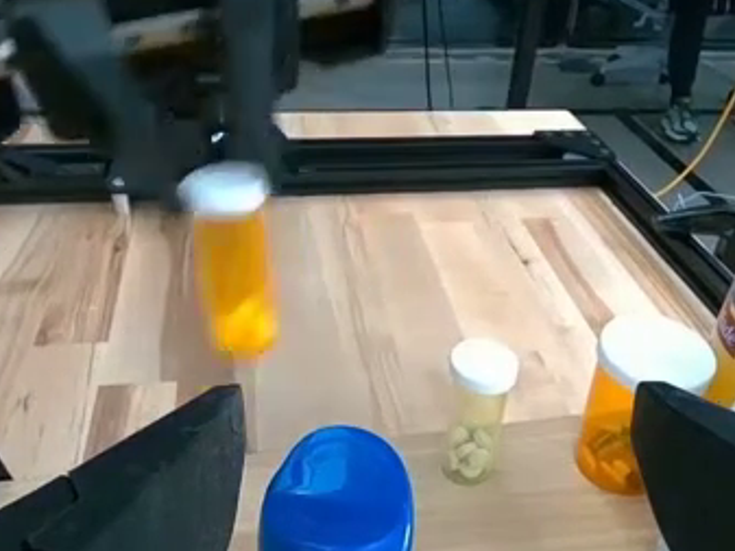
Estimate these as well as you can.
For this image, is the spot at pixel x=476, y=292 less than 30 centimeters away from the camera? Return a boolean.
false

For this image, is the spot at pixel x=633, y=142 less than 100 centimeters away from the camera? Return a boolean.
false

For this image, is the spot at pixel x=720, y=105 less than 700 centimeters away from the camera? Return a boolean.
true

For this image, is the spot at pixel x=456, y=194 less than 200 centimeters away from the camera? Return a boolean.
true

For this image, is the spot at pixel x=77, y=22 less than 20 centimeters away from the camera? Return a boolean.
false

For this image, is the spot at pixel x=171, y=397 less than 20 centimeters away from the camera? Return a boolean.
false

